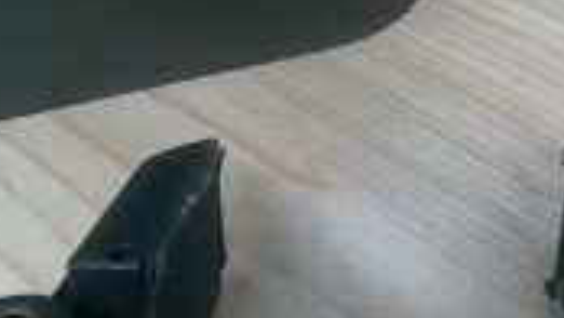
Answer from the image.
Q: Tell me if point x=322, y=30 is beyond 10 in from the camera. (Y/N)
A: N
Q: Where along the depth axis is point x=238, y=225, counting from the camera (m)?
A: 0.117 m
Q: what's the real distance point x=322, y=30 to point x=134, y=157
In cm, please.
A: 4.1 cm
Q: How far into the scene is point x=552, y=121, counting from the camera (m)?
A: 0.122 m
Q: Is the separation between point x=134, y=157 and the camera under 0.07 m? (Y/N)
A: N
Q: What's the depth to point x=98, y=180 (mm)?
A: 124 mm
